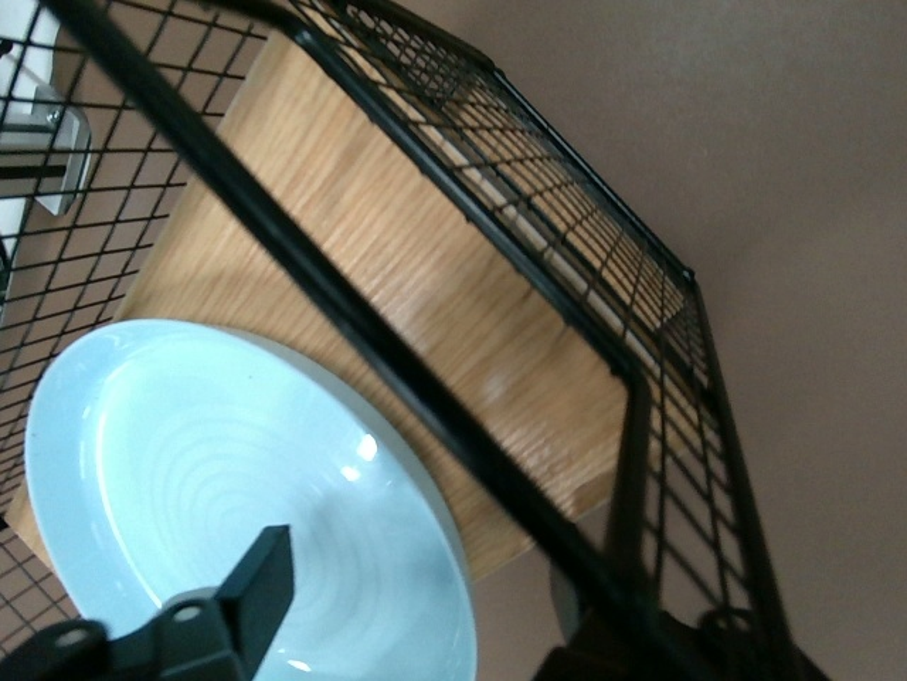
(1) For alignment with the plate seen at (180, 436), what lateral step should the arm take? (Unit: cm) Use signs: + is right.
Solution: -8.7
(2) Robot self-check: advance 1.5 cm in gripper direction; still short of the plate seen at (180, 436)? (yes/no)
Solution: Yes
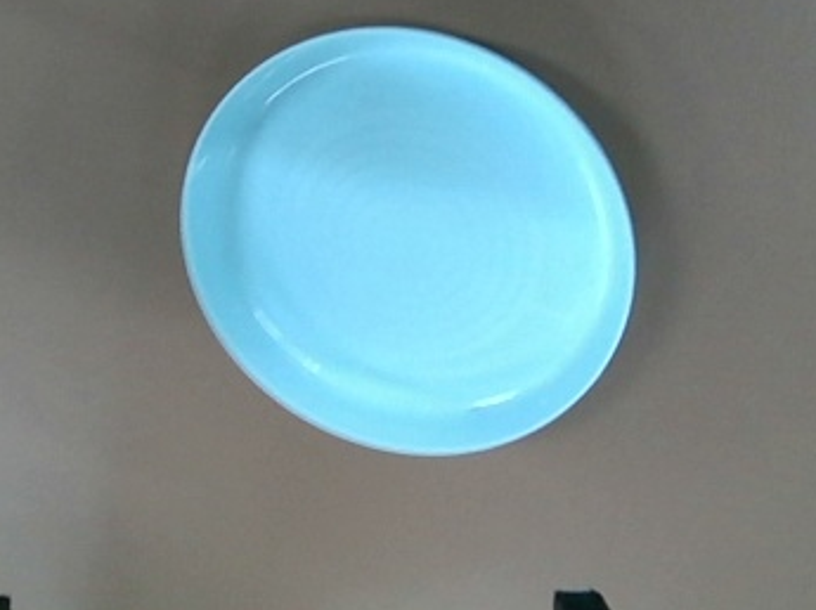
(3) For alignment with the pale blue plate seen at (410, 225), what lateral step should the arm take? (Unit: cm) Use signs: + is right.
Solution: 4.0
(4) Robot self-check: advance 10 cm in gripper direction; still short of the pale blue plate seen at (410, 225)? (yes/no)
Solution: Yes
